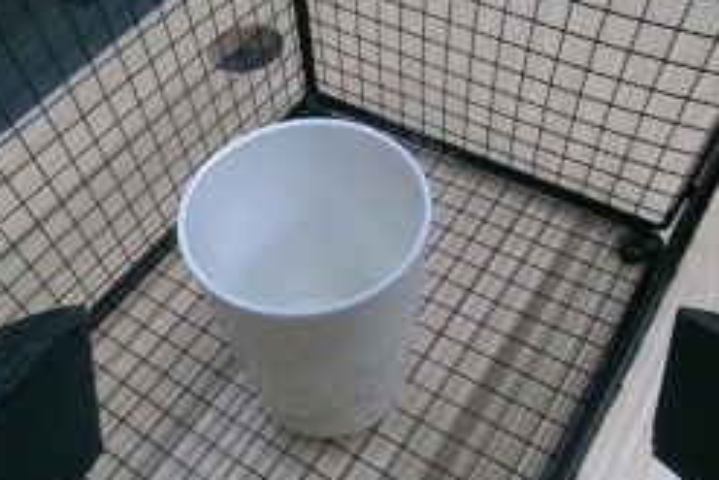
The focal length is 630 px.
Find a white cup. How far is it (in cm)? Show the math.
Location: (304, 210)
Opposite edges: (304, 120), (304, 432)
Apparent size = 432 - 120 = 312 px
Actual size ≈ 11.0 cm
Depth = focal length × actual size / apparent size = 630 × 11.0 / 312 = 22.2 cm
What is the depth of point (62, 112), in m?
0.38
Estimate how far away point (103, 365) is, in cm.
28.2
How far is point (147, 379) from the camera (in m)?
0.28
